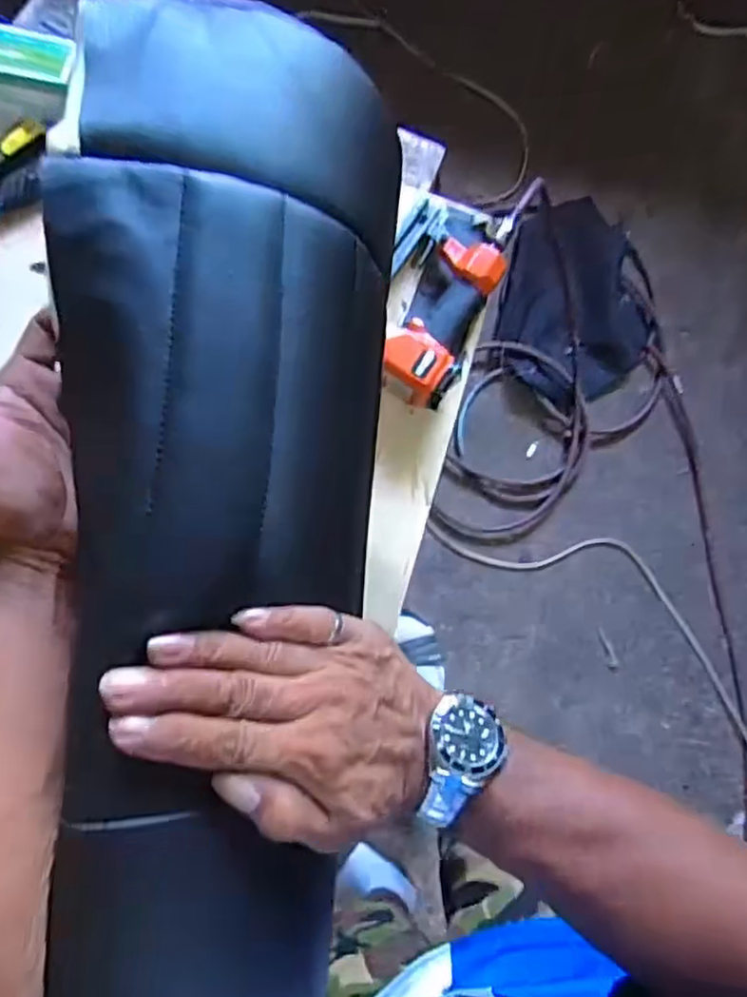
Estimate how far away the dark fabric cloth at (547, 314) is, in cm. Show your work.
Edge pixels: (567, 201), (567, 411)
Physical size ≈ 41.9 cm
Size in the image = 411 − 201 = 210 px
Focal length ≈ 670 px
Depth = focal length × physical size / size in the image = 670 × 41.9 / 210 = 133.7 cm
